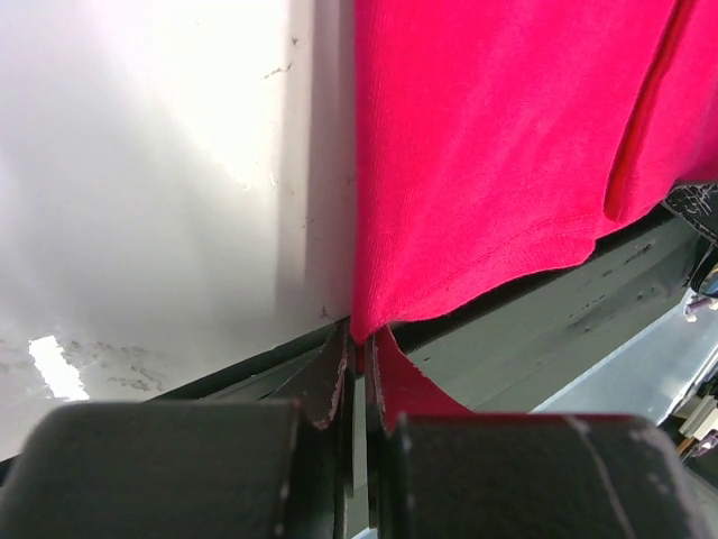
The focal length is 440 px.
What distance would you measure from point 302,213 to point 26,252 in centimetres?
5.4

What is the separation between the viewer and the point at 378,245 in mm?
111

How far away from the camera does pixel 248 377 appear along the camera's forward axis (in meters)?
0.126

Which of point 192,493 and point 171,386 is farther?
point 171,386

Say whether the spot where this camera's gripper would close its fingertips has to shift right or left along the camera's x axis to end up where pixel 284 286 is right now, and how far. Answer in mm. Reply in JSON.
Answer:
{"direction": "left", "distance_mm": 19}

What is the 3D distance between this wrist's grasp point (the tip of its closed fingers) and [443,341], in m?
0.043

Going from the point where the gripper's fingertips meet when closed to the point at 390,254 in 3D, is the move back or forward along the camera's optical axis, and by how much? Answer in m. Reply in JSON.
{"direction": "back", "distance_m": 0.036}

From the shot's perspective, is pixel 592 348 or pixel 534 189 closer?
pixel 534 189

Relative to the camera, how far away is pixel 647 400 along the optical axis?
1.847 ft

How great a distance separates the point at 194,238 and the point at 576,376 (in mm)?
289

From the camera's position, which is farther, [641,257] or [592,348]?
[592,348]

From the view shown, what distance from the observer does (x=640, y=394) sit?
503 millimetres

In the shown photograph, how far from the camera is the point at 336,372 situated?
9.4cm

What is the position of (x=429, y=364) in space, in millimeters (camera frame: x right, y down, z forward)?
(26, 37, 177)

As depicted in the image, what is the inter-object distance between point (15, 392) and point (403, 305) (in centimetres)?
9.4

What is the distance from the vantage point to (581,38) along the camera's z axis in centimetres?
12.2

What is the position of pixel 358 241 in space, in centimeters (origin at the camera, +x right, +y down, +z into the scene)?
(-0.2, -0.7, 11.3)

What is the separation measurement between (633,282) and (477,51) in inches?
9.24

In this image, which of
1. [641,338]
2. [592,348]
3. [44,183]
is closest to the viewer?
[44,183]

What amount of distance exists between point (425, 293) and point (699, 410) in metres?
1.319

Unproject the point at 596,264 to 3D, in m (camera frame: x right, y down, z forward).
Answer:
(0.121, -0.004, 0.228)

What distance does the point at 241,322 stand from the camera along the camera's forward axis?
0.113 meters

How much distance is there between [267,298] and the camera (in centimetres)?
11.4

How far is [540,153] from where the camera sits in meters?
0.137

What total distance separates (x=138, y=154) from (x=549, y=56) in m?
0.105

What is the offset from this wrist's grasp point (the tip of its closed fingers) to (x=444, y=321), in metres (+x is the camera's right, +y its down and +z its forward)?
(0.033, 0.001, 0.026)

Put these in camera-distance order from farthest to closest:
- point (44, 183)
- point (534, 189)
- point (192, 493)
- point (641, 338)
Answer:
1. point (641, 338)
2. point (534, 189)
3. point (44, 183)
4. point (192, 493)
